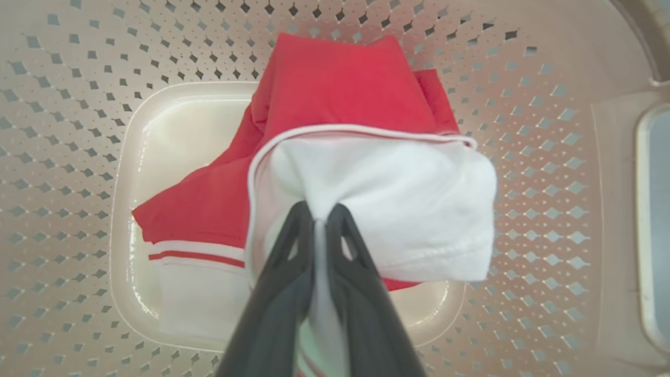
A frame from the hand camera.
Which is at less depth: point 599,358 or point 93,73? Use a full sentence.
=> Of point 93,73 and point 599,358, the one nearer the lens is point 599,358.
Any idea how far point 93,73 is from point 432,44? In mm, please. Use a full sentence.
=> The estimated distance from point 432,44 to point 93,73 is 196 mm.
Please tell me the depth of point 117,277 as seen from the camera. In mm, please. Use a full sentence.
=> In camera coordinates, point 117,277 has a depth of 207 mm.
